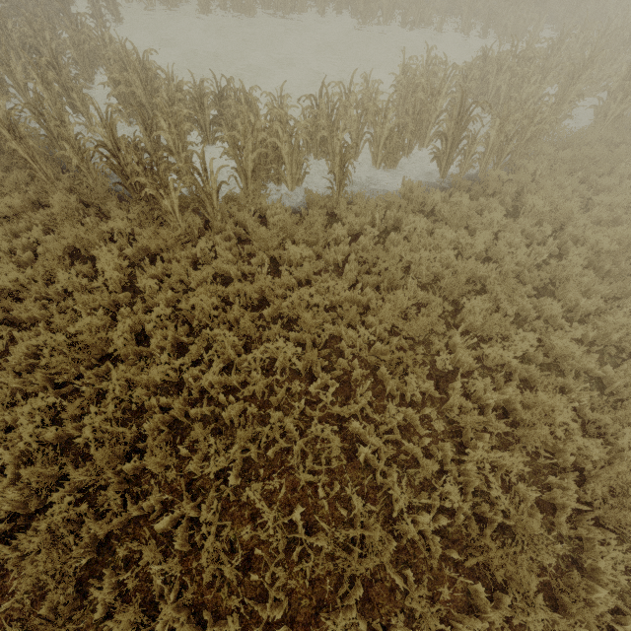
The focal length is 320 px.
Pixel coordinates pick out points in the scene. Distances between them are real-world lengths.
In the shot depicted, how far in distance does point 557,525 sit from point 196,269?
23.3 ft

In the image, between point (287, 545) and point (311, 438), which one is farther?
point (311, 438)

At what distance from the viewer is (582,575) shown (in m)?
3.98

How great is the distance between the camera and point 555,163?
8.66m

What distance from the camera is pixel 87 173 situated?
695cm

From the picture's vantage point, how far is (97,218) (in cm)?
691

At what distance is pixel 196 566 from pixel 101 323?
152 inches

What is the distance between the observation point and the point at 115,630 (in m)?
3.34

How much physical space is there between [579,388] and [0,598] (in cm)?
826

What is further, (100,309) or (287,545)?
(100,309)

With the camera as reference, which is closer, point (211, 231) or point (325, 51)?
point (211, 231)

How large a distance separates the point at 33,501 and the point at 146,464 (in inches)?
51.9

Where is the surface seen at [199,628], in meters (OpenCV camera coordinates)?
(-1.31, 3.55, 3.58)

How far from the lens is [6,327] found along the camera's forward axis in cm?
540

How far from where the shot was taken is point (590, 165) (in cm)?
888

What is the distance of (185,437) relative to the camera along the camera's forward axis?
470 centimetres

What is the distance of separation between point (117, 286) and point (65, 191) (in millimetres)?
3261

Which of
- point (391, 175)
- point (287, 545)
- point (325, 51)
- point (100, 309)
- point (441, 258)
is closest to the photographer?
point (287, 545)

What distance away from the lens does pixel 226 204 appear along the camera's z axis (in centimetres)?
664

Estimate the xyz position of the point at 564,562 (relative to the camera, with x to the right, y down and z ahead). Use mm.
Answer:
(3187, 3162, 4039)

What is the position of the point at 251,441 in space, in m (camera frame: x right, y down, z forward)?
(-0.95, 1.87, 4.70)

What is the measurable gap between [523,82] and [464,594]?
11827 mm

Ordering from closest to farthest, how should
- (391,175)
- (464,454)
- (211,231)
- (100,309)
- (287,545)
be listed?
(287,545)
(464,454)
(100,309)
(211,231)
(391,175)
